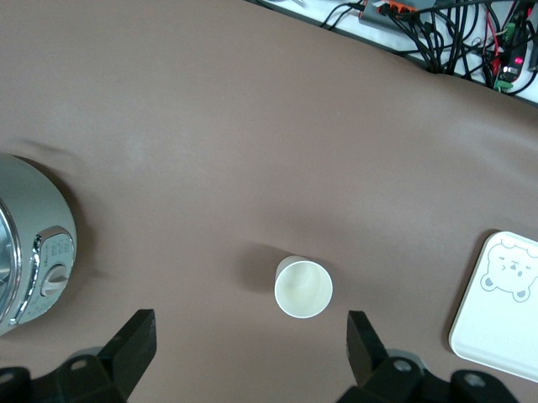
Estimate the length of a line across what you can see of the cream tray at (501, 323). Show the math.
Actual size ≈ 22.6 cm
Edges: (493, 234), (493, 367)
Size in the image = 367 - 234 = 133 px
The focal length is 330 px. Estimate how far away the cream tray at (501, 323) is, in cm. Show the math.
Distance = focal length · actual size / size in the image = 330 · 22.6 / 133 = 56.1 cm
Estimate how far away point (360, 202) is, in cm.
51.4
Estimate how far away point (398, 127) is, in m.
0.512
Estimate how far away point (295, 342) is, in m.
0.519
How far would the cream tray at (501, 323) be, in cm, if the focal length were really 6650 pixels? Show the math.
Distance = focal length · actual size / size in the image = 6650 · 22.6 / 133 = 1130.0 cm
